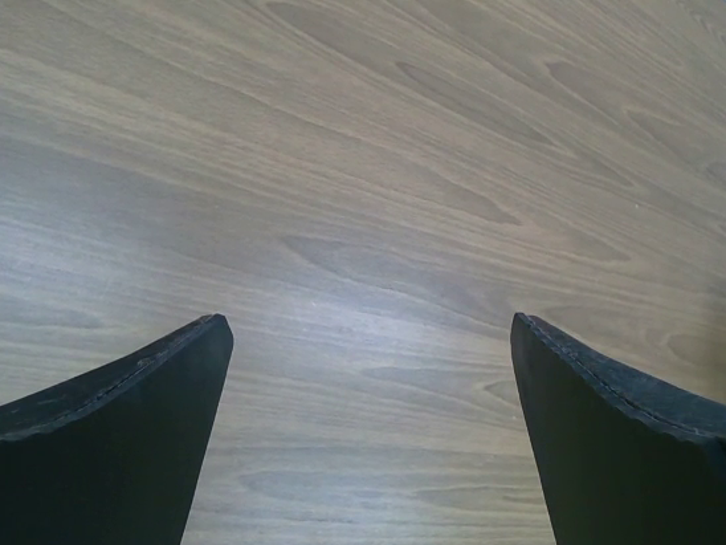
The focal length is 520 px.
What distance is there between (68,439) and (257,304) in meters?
0.22

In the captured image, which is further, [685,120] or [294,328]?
[685,120]

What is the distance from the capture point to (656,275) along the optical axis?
47.0 centimetres

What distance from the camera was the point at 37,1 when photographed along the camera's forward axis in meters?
0.27

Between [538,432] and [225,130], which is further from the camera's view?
[225,130]

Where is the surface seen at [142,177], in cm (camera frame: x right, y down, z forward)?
(-11.7, -5.1, 28.0)

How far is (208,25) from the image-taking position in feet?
1.01

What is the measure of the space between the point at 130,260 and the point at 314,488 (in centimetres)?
16.2

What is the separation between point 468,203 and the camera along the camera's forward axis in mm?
378

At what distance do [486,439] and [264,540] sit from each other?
0.529 feet

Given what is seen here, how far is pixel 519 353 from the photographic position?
146 millimetres

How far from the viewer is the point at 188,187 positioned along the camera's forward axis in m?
0.29

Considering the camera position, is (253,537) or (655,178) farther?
(655,178)

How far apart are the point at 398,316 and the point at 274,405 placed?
0.10 m

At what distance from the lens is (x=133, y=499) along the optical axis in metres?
0.10

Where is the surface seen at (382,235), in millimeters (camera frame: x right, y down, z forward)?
(13, -24, 341)

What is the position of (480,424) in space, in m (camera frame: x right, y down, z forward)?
(0.082, 0.106, 0.357)

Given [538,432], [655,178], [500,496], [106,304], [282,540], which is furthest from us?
[655,178]

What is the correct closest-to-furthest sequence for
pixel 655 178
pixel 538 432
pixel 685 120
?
pixel 538 432 → pixel 655 178 → pixel 685 120

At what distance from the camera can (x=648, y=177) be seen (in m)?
0.48

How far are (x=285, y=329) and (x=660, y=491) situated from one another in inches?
9.83

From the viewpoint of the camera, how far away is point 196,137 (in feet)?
0.97

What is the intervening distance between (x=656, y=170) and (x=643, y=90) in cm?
8.2
